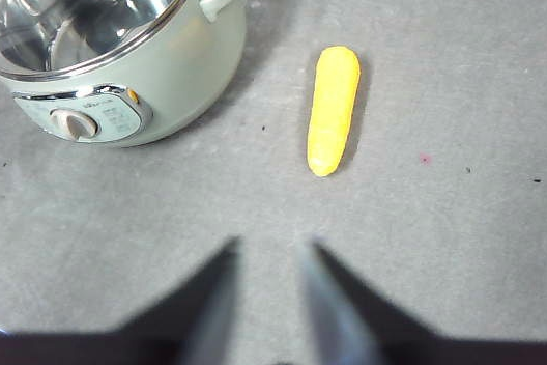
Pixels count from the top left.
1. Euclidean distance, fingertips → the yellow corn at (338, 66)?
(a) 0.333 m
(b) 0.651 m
a
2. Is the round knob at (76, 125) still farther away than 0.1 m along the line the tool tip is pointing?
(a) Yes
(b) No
a
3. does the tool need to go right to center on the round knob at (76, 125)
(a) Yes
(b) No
b
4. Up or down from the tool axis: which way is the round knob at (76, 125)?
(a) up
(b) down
b
